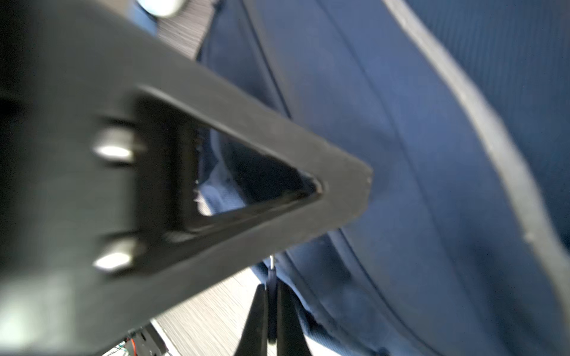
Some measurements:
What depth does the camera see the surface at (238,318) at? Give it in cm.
roughly 25.4 cm
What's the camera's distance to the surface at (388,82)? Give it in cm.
roughly 6.3 cm
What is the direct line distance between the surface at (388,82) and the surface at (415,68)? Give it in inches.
roughly 0.3 in
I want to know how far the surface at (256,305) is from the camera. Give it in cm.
roughly 7.7 cm
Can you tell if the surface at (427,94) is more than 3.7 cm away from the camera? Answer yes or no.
yes
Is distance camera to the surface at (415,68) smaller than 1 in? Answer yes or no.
no
